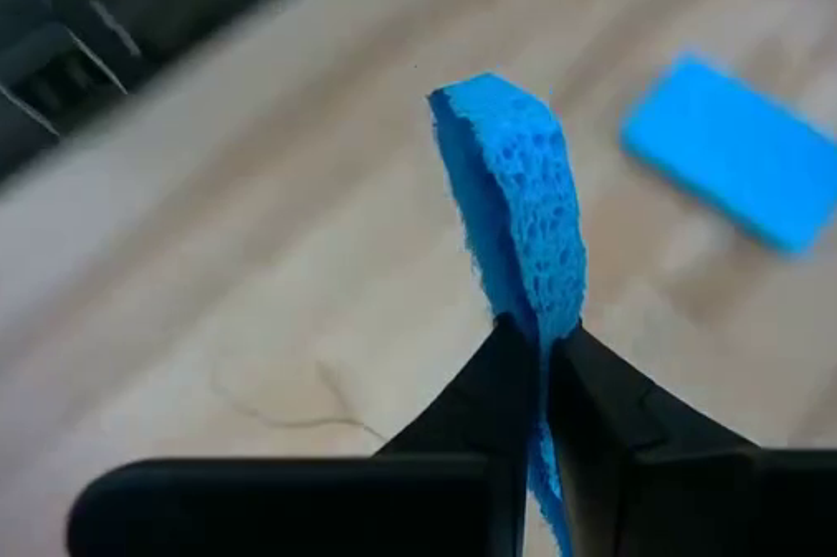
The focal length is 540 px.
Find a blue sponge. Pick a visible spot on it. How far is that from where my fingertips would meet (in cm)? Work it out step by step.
Where the fingertips would meet: at (546, 348), depth: about 10.9 cm
Blue sponge: at (725, 142), depth: about 26.7 cm
Forward = object depth - fingertip depth = 26.7 - 10.9 = 15.8 cm
Right of the fingertips: about 10.5 cm
Down from the fingertips: about -7.5 cm
Total distance = sqrt(forward^2 + right^2 + down^2) = sqrt(15.8^2 + 10.5^2 + (-7.5)^2) = 20.4 cm
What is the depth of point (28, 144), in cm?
28.5
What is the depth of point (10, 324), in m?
0.264
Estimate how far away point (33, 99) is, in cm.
26.9
